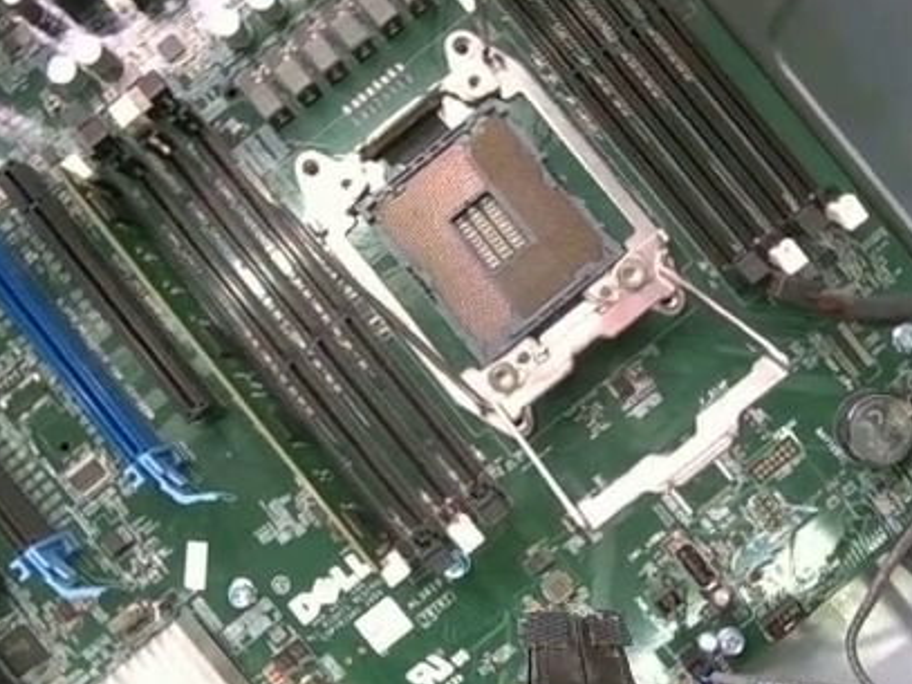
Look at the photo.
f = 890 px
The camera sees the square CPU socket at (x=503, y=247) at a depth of 25 centimeters.
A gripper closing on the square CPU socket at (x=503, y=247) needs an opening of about 5 centimeters.
